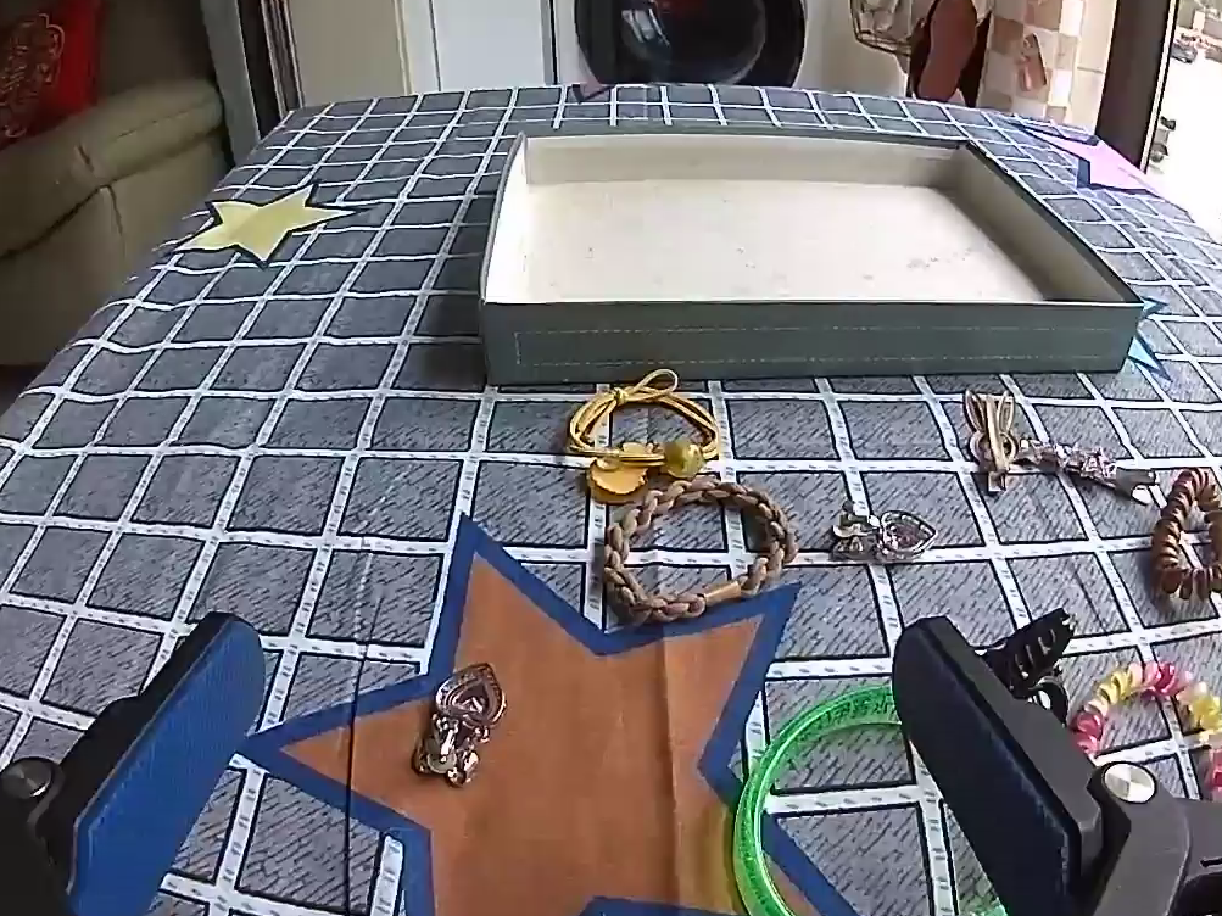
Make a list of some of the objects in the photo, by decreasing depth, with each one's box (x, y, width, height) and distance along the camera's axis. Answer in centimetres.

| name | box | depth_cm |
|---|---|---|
| gray shallow box | [481, 127, 661, 258] | 36.5 |
| yellow cord bracelet | [568, 369, 153, 135] | 24.3 |
| silver pendant | [830, 499, 107, 65] | 21.6 |
| brown braided bracelet | [602, 476, 196, 149] | 21.3 |
| silver pendant | [412, 663, 94, 123] | 18.0 |

